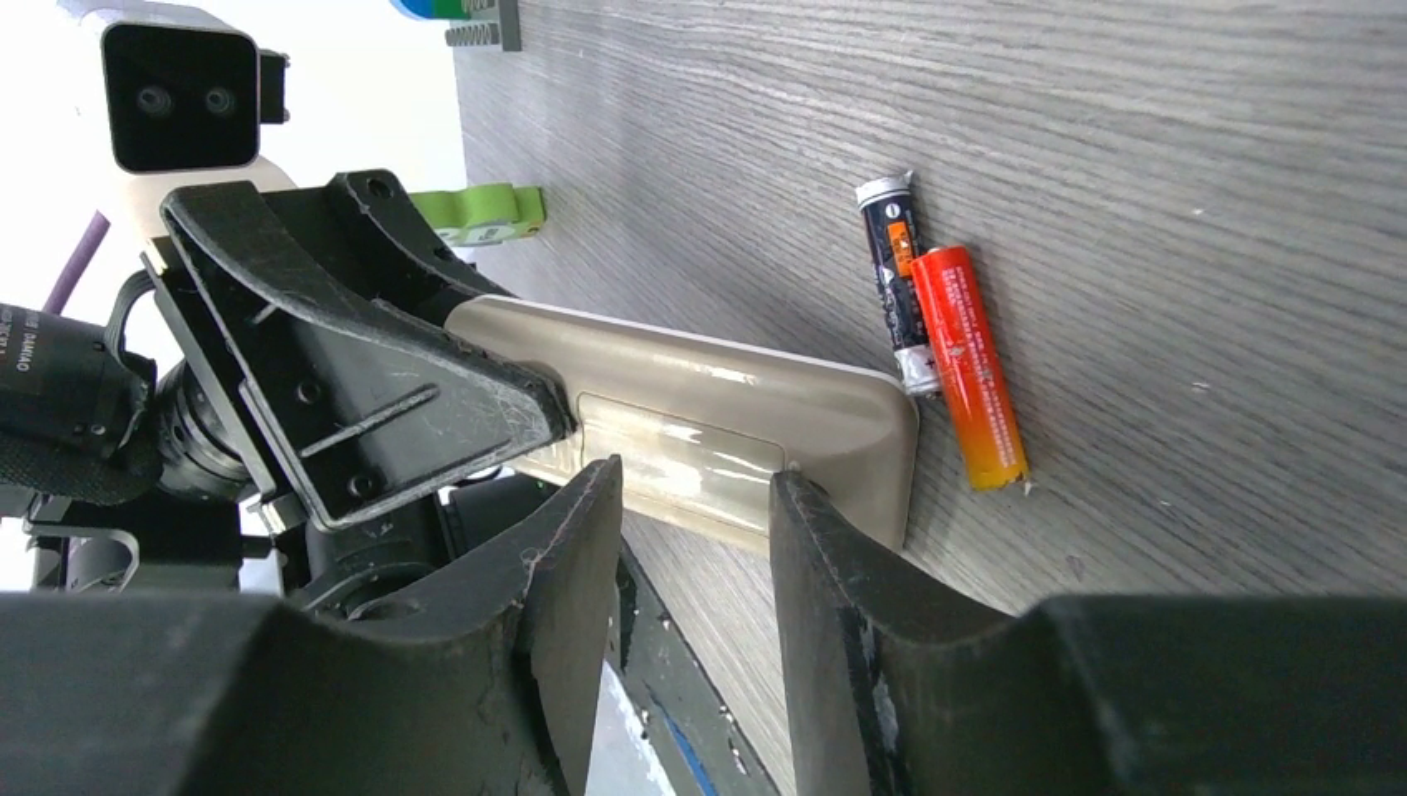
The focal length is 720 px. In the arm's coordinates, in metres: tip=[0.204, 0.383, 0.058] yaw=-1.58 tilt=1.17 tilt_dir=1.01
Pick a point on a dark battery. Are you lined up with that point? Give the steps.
Dark battery: pixel (886, 194)
Going straight down, the gripper lands at: (723, 474)
Gap right in the image ≈ 0.010 m
Gap up in the image ≈ 0.058 m
Image right, in the arm's axes = (cos(yaw), sin(yaw)) = (cos(-1.58), sin(-1.58)) = (-0.009, -1.000)
Image up, in the arm's axes = (-sin(yaw), cos(yaw)) = (1.000, -0.009)
Move = gap right * image right + gap up * image up = 0.010 * (-0.009, -1.000) + 0.058 * (1.000, -0.009) = (0.058, -0.011) m
New position = tip + move = (0.204, 0.383) + (0.058, -0.011) = (0.262, 0.372) m
Length of the move = sqrt(0.058^2 + (-0.011)^2) = 0.059 m
Lined up (within 0.02 m)? 0.059 >= 0.02, so no
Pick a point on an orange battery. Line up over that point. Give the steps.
Orange battery: pixel (944, 277)
Going straight down, the gripper lands at: (723, 474)
Gap right in the image ≈ 0.028 m
Gap up in the image ≈ 0.045 m
Image right, in the arm's axes = (cos(yaw), sin(yaw)) = (cos(-1.58), sin(-1.58)) = (-0.009, -1.000)
Image up, in the arm's axes = (-sin(yaw), cos(yaw)) = (1.000, -0.009)
Move = gap right * image right + gap up * image up = 0.028 * (-0.009, -1.000) + 0.045 * (1.000, -0.009) = (0.045, -0.028) m
New position = tip + move = (0.204, 0.383) + (0.045, -0.028) = (0.249, 0.355) m
Length of the move = sqrt(0.045^2 + (-0.028)^2) = 0.053 m
Lined up to begin with (within 0.02 m)? 0.053 >= 0.02, so no
